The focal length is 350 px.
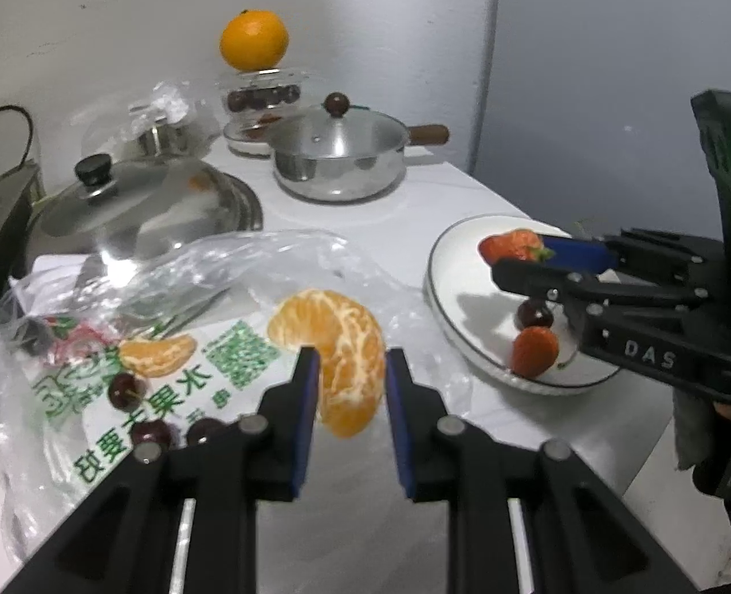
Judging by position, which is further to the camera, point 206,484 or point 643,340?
point 643,340

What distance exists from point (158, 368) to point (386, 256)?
214 millimetres

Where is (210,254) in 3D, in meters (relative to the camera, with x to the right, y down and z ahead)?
(-0.101, -0.027, 0.213)

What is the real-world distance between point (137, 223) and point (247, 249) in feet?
0.429

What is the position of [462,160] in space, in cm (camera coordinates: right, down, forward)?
(26.9, -36.9, 88.4)

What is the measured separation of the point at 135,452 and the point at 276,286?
0.183m

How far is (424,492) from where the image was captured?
70mm

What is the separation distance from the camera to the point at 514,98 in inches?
18.62

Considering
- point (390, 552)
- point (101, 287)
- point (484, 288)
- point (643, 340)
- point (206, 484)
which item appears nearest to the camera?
point (206, 484)

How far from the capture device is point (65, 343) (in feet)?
0.602

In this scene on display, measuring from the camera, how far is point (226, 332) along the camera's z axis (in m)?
0.249

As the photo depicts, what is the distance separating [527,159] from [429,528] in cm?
55.2

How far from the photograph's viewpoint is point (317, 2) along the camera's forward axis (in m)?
0.452

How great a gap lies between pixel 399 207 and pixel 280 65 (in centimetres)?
38.4

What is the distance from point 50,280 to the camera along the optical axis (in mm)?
174

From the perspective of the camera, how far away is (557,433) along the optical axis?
0.653ft

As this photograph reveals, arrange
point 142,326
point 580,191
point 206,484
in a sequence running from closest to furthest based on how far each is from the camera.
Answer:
point 206,484 → point 142,326 → point 580,191

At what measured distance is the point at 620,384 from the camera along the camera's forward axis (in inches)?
8.71

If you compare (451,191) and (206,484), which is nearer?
(206,484)

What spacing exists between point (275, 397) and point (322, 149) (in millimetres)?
295

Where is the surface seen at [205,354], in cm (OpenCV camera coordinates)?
(-11.5, 4.3, 23.4)

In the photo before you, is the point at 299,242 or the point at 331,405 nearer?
the point at 331,405

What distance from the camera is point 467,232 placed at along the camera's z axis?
0.302 metres
